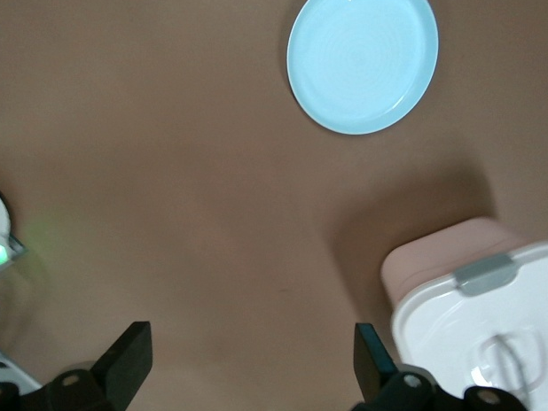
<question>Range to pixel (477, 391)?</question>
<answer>It's 0.098m away.</answer>
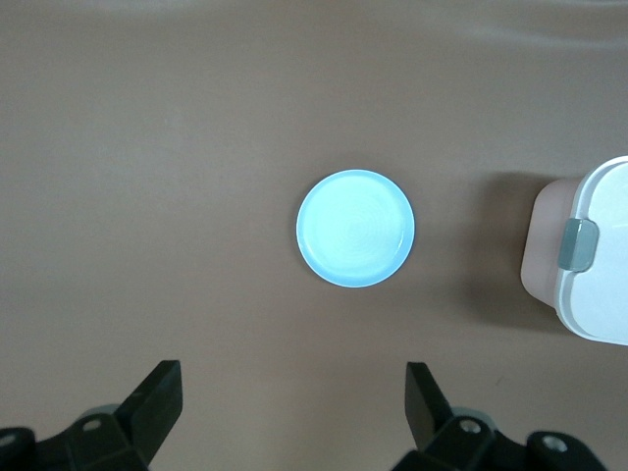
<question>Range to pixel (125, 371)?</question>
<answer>It's 0.636m away.</answer>
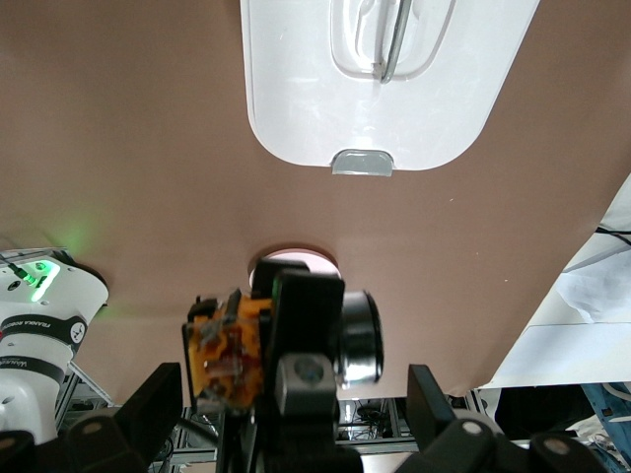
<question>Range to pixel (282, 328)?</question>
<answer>It's 0.156m away.</answer>
